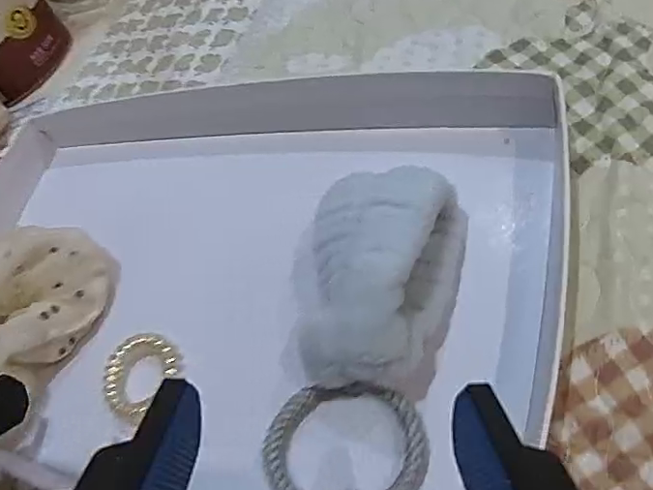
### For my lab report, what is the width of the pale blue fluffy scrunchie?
5.2 centimeters

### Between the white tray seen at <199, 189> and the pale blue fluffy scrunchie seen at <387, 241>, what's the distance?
14.1 centimeters

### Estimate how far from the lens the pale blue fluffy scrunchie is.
20.2 centimeters

